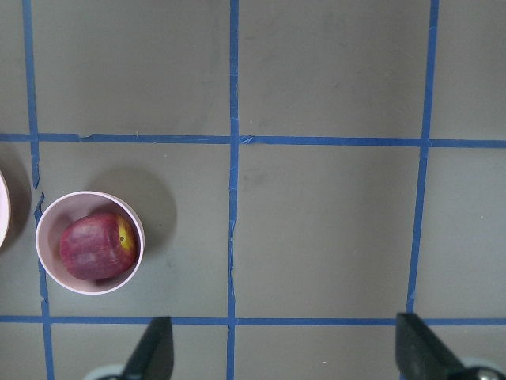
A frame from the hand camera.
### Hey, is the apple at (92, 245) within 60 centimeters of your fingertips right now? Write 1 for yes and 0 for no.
1

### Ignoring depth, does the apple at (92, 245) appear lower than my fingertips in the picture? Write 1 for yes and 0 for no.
0

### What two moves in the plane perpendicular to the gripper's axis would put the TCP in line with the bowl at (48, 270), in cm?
25 left; 6 down

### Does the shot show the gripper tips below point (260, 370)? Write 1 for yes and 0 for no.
0

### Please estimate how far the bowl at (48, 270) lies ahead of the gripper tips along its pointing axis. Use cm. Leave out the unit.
24

